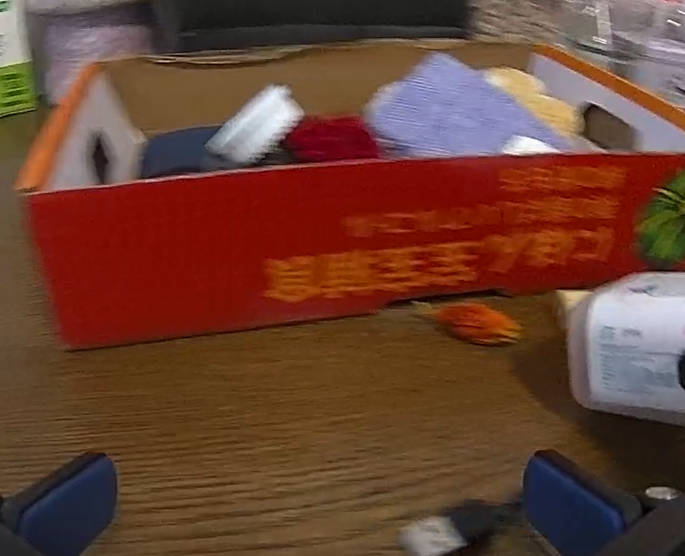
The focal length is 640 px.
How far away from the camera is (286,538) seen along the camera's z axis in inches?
6.89

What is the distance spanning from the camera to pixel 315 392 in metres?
0.23

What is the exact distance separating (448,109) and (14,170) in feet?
1.01

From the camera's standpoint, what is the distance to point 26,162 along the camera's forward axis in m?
0.43

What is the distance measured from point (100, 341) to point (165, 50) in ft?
1.35

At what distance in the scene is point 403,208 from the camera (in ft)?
0.79

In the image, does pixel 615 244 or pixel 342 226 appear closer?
pixel 342 226

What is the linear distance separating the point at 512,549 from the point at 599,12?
0.58 m

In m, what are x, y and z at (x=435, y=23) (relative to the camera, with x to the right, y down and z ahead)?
(0.086, -0.233, 0.551)

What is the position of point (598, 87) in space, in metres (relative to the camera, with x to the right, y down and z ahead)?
(0.171, -0.128, 0.390)

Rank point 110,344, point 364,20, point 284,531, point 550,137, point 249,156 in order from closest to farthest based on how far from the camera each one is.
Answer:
1. point 284,531
2. point 110,344
3. point 249,156
4. point 550,137
5. point 364,20

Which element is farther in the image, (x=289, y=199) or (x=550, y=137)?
(x=550, y=137)

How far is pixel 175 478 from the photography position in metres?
0.19

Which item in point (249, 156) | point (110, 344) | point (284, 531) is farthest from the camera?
point (249, 156)

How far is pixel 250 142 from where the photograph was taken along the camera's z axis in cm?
26.9

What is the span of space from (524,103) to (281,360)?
0.23 meters

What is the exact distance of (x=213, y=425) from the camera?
0.702 feet

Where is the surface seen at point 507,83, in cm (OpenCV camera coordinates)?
(10.7, -12.6, 39.3)

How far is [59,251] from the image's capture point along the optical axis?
0.22 metres

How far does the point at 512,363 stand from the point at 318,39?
1.306ft

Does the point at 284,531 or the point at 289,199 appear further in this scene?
the point at 289,199

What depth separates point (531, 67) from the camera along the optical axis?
0.46 meters

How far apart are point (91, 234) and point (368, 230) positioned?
4.04 inches
